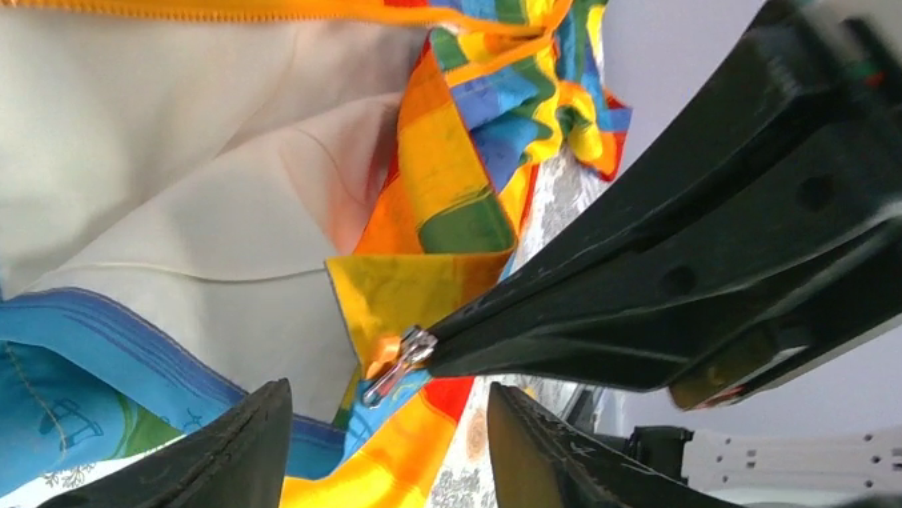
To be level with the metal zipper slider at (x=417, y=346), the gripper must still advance 2.4cm.
